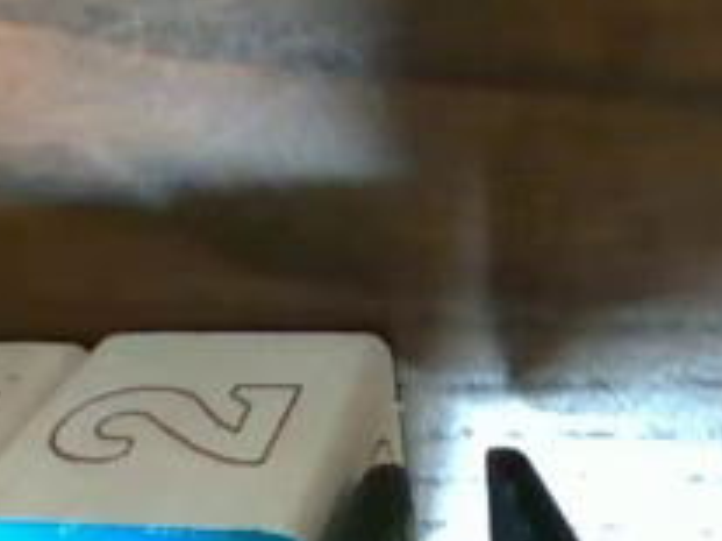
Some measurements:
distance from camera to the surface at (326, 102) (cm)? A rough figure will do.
10

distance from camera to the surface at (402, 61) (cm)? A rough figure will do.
10

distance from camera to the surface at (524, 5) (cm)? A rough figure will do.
9

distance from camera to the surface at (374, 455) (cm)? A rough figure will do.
10

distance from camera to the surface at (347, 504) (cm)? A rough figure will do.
10

